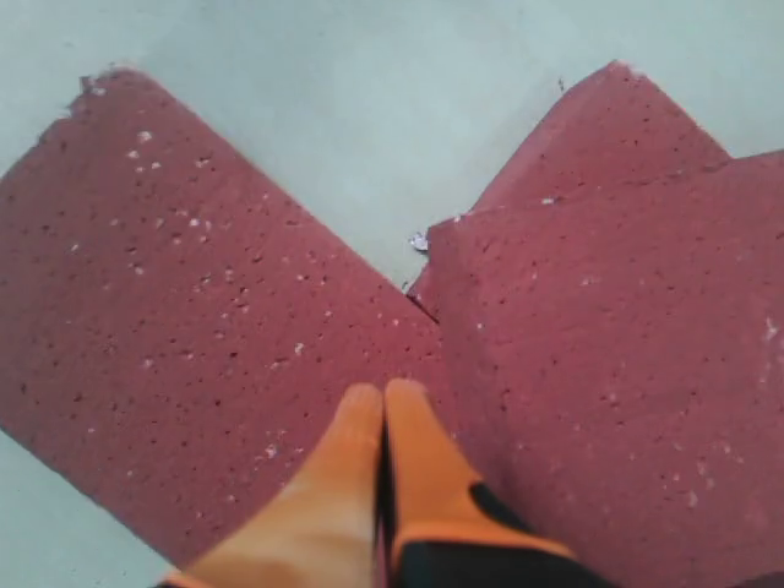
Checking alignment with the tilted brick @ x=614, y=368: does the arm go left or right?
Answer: right
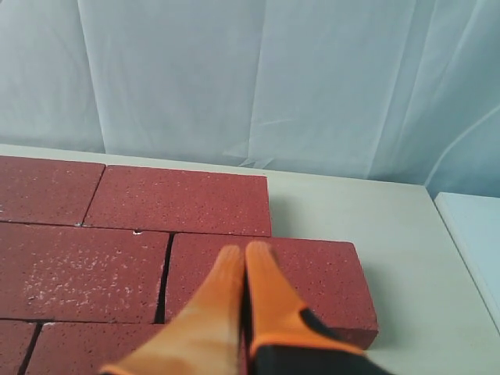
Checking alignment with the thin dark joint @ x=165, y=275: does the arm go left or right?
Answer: left
